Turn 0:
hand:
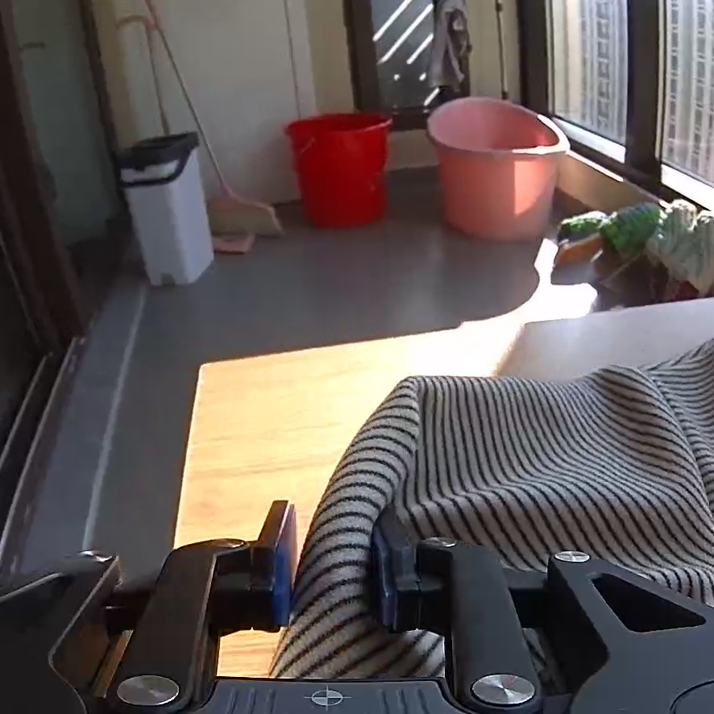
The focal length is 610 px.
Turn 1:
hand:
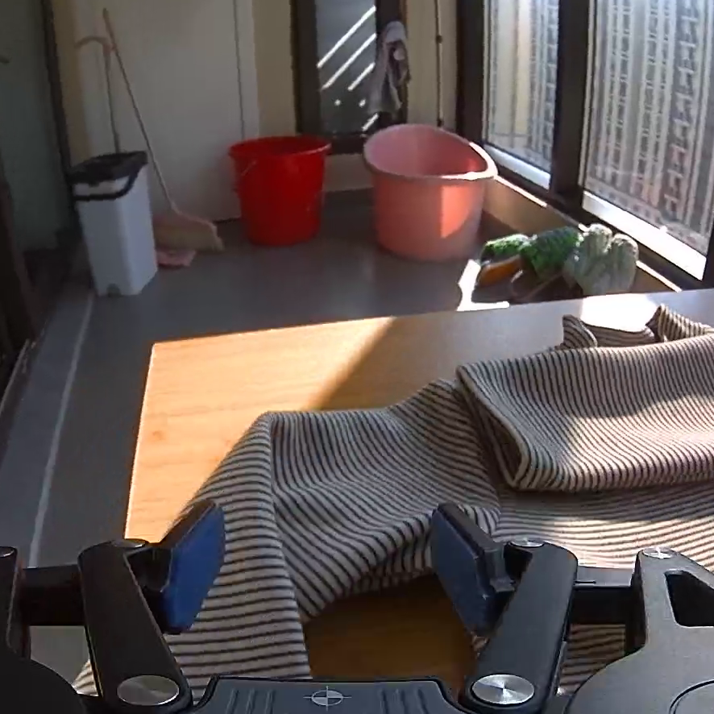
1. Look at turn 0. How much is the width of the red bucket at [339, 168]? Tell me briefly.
Around 0.9 ft across.
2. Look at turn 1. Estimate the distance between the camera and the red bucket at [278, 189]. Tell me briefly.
Maybe 6.1 ft.
